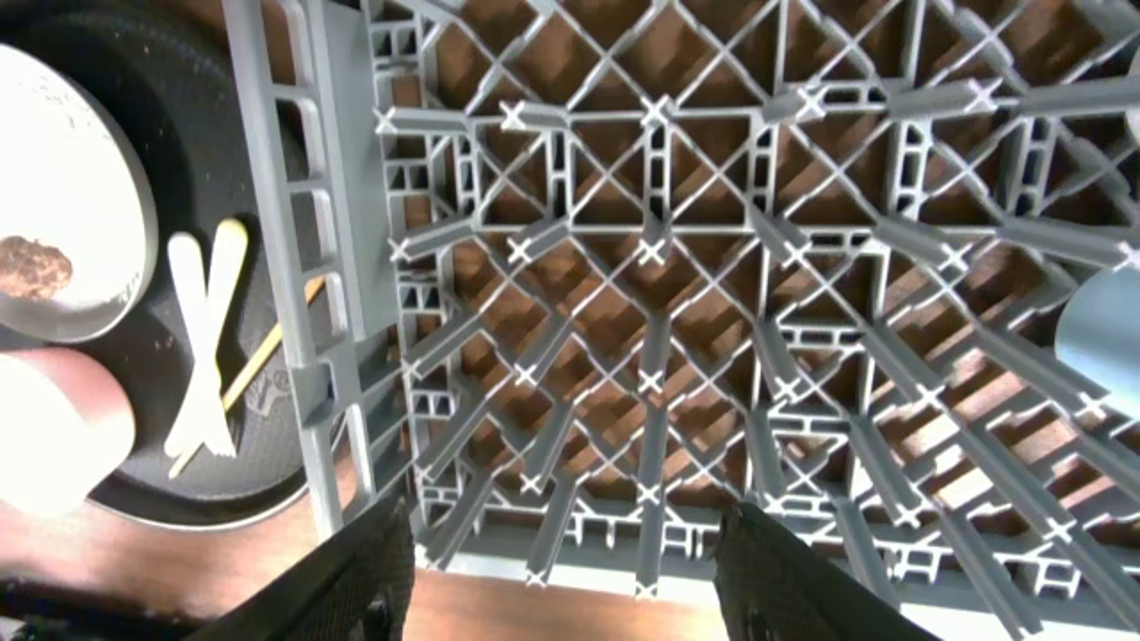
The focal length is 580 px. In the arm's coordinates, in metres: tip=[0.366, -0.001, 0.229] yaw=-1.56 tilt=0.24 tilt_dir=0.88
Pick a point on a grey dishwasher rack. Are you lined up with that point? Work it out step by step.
Grey dishwasher rack: pixel (651, 250)
Where the gripper would land: (648, 270)
Gap right in the image ≈ 0.005 m
Gap up in the image ≈ 0.023 m
Image right, in the arm's axes = (cos(yaw), sin(yaw)) = (cos(-1.56), sin(-1.56)) = (0.011, -1.000)
Image up, in the arm's axes = (-sin(yaw), cos(yaw)) = (1.000, 0.011)
Move = gap right * image right + gap up * image up = 0.005 * (0.011, -1.000) + 0.023 * (1.000, 0.011) = (0.023, -0.005) m
New position = tip + move = (0.366, -0.001) + (0.023, -0.005) = (0.389, -0.006) m
Distance to move = sqrt(0.023^2 + (-0.005)^2) = 0.024 m
Lined up (within 0.02 m)? 0.024 >= 0.02, so no
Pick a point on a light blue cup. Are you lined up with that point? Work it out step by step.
Light blue cup: pixel (1105, 339)
Where the gripper would land: (648, 270)
Gap right in the image ≈ 0.195 m
Gap up in the image ≈ -0.013 m
Image right, in the arm's axes = (cos(yaw), sin(yaw)) = (cos(-1.56), sin(-1.56)) = (0.011, -1.000)
Image up, in the arm's axes = (-sin(yaw), cos(yaw)) = (1.000, 0.011)
Move = gap right * image right + gap up * image up = 0.195 * (0.011, -1.000) + (-0.013) * (1.000, 0.011) = (-0.011, -0.195) m
New position = tip + move = (0.366, -0.001) + (-0.011, -0.195) = (0.355, -0.196) m
Distance to move = sqrt((-0.011)^2 + (-0.195)^2) = 0.195 m
Lined up (within 0.02 m)? 0.195 >= 0.02, so no
